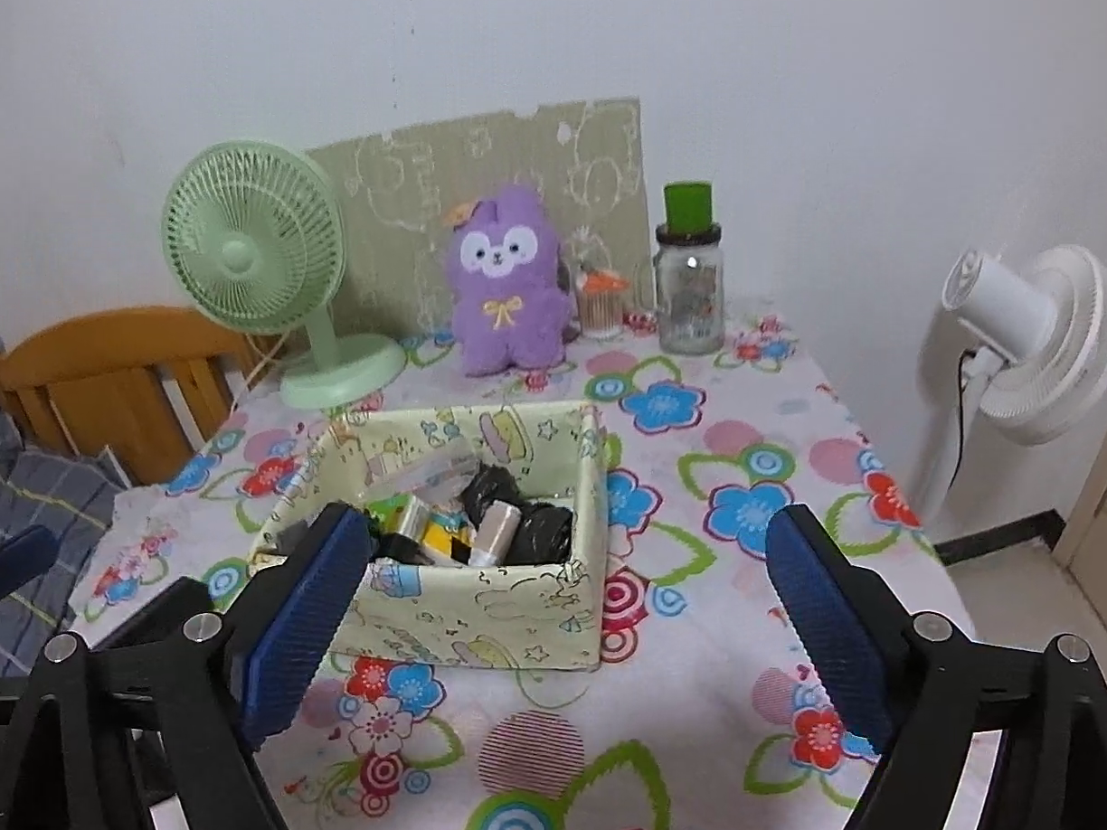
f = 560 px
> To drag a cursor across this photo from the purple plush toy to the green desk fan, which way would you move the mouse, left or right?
left
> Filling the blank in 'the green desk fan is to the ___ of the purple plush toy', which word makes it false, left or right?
right
